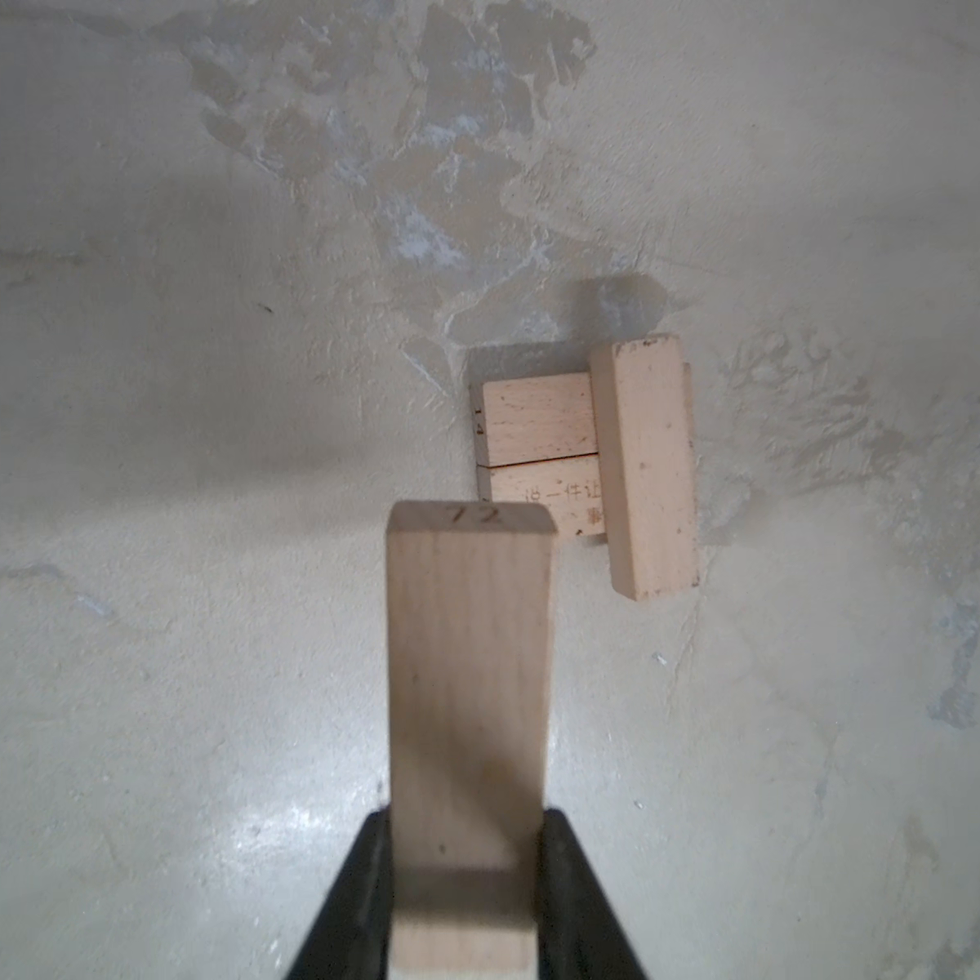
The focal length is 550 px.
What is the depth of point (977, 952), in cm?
27.0
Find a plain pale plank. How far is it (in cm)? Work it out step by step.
Location: (467, 553)
Opposite edges: (389, 735), (546, 737)
Apparent span = √((546 − 389)² + (737 − 735)²) = 157 px
True span ≈ 2.3 cm
Distance from the camera = focal length × true span ÷ apparent span = 550 × 2.3 ÷ 157 = 8.1 cm
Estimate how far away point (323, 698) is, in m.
0.175
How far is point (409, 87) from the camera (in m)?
0.170
